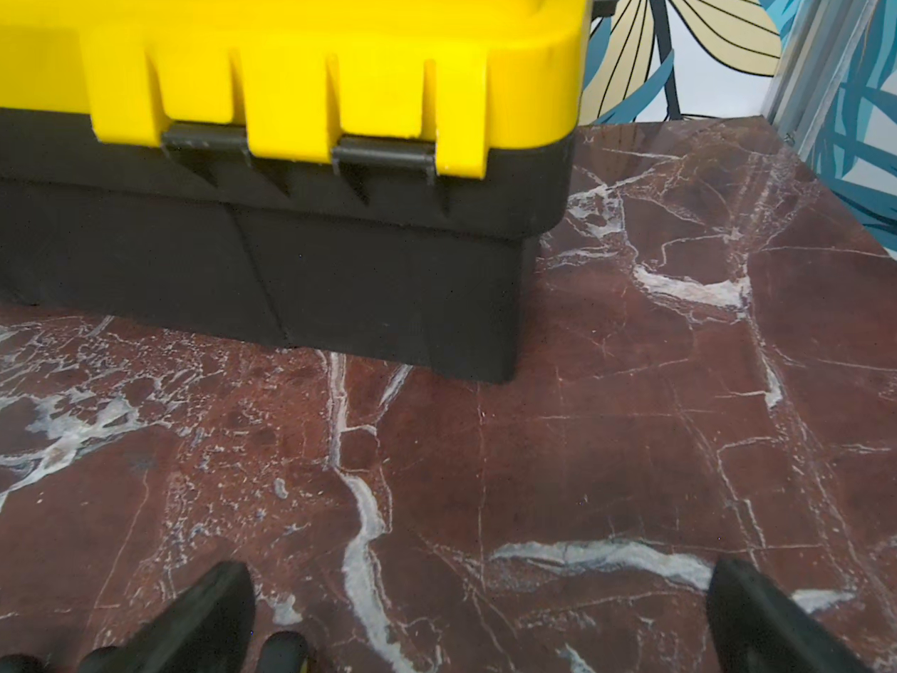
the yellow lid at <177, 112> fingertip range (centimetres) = 14.0
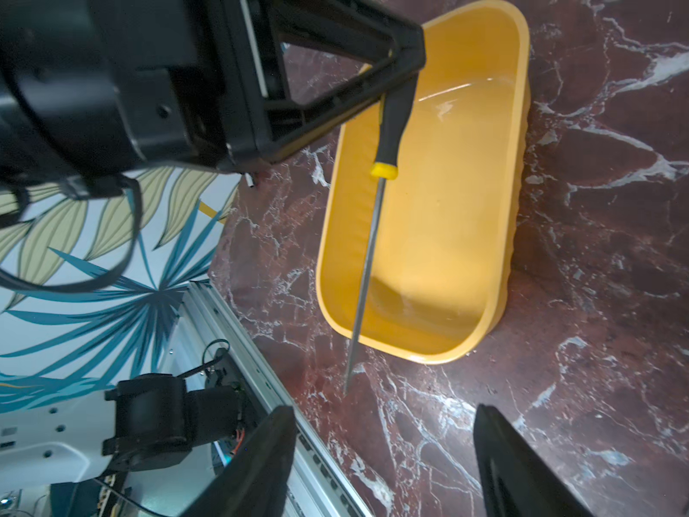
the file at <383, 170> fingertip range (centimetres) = 9.8
